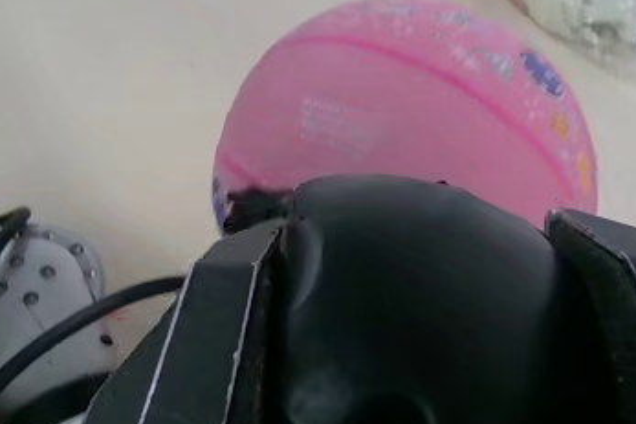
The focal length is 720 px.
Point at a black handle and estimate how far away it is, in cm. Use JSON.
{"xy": [418, 364], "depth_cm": 6.7}
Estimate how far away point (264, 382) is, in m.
0.070
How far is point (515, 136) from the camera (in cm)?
28.0
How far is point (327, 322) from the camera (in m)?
0.070
